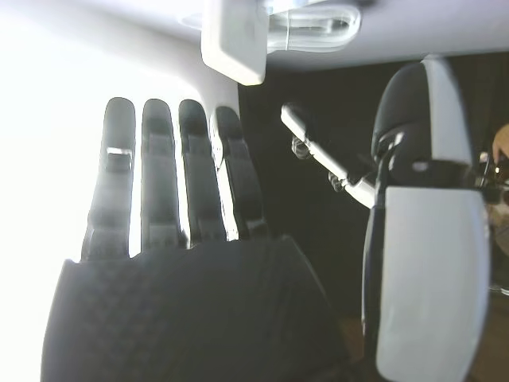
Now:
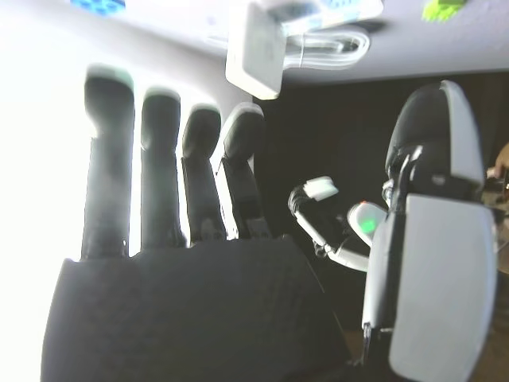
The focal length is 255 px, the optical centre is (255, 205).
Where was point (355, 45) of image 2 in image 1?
[346, 24]
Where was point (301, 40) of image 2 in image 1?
[286, 19]
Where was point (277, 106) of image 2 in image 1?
[266, 93]
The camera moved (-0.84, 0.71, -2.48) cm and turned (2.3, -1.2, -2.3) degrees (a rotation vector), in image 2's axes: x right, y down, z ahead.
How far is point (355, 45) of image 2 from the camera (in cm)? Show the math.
Match in image 1: (346, 24)
Lens distortion: too large to triangulate
Estimated depth: about 38.7 cm
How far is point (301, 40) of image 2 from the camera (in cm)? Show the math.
Match in image 1: (286, 19)
Lens distortion: too large to triangulate
Estimated depth: about 37.2 cm
